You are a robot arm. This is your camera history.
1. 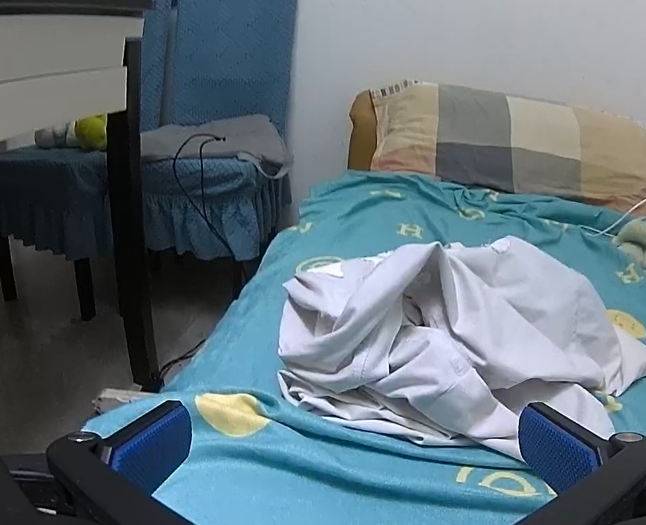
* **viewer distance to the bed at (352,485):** 31.2 centimeters.
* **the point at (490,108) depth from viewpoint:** 112.6 centimeters.
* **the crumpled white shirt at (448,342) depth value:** 36.0 centimeters.
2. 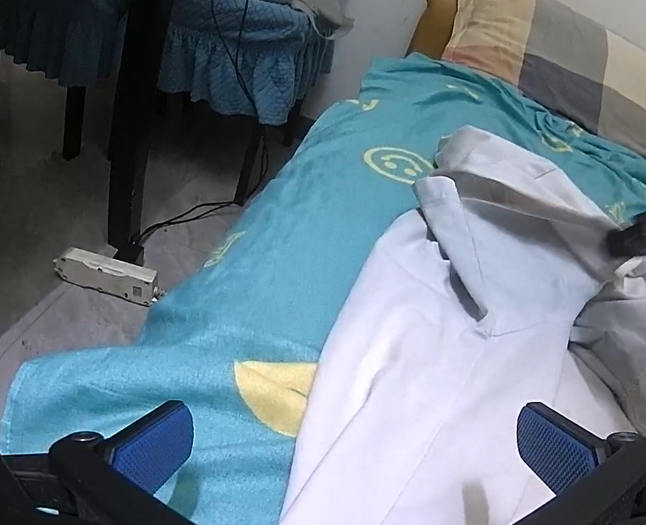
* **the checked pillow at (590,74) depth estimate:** 84.8 centimeters.
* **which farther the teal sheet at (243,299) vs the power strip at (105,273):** The power strip.
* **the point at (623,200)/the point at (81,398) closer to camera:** The point at (81,398).
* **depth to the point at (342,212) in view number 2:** 38.4 centimeters.
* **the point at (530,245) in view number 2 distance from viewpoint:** 28.7 centimeters.
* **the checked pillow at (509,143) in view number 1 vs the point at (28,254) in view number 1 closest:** The checked pillow at (509,143) in view number 1.
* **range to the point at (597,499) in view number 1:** 6.8 centimeters.
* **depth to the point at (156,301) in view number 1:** 135.9 centimeters.
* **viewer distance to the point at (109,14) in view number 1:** 66.5 centimeters.
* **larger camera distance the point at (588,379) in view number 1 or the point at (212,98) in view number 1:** The point at (212,98) in view number 1.
